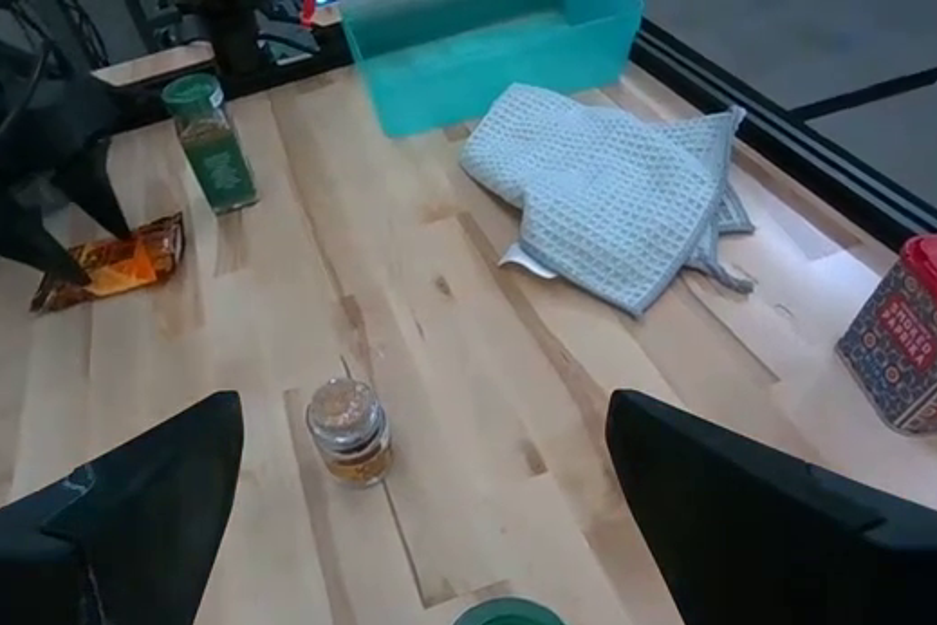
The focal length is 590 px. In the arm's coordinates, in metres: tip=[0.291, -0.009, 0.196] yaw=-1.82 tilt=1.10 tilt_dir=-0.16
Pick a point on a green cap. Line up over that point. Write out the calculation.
Green cap: pixel (508, 624)
Spot straight below the gripper: (478, 596)
Gap right in the picture ≈ 0.008 m
Gap up in the picture ≈ -0.009 m
Picture right, in the arm's axes = (cos(yaw), sin(yaw)) = (cos(-1.82), sin(-1.82)) = (-0.247, -0.969)
Picture up, in the arm's axes = (-sin(yaw), cos(yaw)) = (0.969, -0.247)
Move = gap right · picture right + gap up · picture up = 0.008 · (-0.247, -0.969) + (-0.009) · (0.969, -0.247) = (-0.011, -0.006) m
Target = tip + move = (0.291, -0.009) + (-0.011, -0.006) = (0.280, -0.015) m
Distance to move = √((-0.011)² + (-0.006)²) = 0.013 m
Lined up to begin with (within 0.02 m)? 0.013 < 0.02, so yes
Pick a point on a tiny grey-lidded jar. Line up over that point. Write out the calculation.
Tiny grey-lidded jar: pixel (347, 423)
Spot straight below the gripper: (478, 596)
Gap right in the picture ≈ -0.058 m
Gap up in the picture ≈ 0.100 m
Picture right, in the arm's axes = (cos(yaw), sin(yaw)) = (cos(-1.82), sin(-1.82)) = (-0.247, -0.969)
Picture up, in the arm's axes = (-sin(yaw), cos(yaw)) = (0.969, -0.247)
Move = gap right · picture right + gap up · picture up = -0.058 · (-0.247, -0.969) + 0.100 · (0.969, -0.247) = (0.111, 0.032) m
Target = tip + move = (0.291, -0.009) + (0.111, 0.032) = (0.402, 0.023) m
Distance to move = √(0.111² + 0.032²) = 0.116 m
Lined up to begin with (within 0.02 m)? 0.116 ≥ 0.02, so no
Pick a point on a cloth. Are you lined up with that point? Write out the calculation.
Cloth: pixel (612, 179)
Spot straight below the gripper: (478, 596)
Gap right in the picture ≈ 0.124 m
Gap up in the picture ≈ 0.303 m
Picture right, in the arm's axes = (cos(yaw), sin(yaw)) = (cos(-1.82), sin(-1.82)) = (-0.247, -0.969)
Picture up, in the arm's axes = (-sin(yaw), cos(yaw)) = (0.969, -0.247)
Move = gap right · picture right + gap up · picture up = 0.124 · (-0.247, -0.969) + 0.303 · (0.969, -0.247) = (0.263, -0.195) m
Target = tip + move = (0.291, -0.009) + (0.263, -0.195) = (0.554, -0.204) m
Distance to move = √(0.263² + (-0.195)²) = 0.327 m
Lined up (within 0.02 m)? 0.327 ≥ 0.02, so no
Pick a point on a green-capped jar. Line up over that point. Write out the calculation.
Green-capped jar: pixel (192, 96)
Spot straight below the gripper: (478, 596)
Gap right in the picture ≈ -0.179 m
Gap up in the picture ≈ 0.366 m
Picture right, in the arm's axes = (cos(yaw), sin(yaw)) = (cos(-1.82), sin(-1.82)) = (-0.247, -0.969)
Picture up, in the arm's axes = (-sin(yaw), cos(yaw)) = (0.969, -0.247)
Move = gap right · picture right + gap up · picture up = -0.179 · (-0.247, -0.969) + 0.366 · (0.969, -0.247) = (0.399, 0.083) m
Target = tip + move = (0.291, -0.009) + (0.399, 0.083) = (0.690, 0.074) m
Distance to move = √(0.399² + 0.083²) = 0.408 m
Lined up to begin with (within 0.02 m)? 0.408 ≥ 0.02, so no
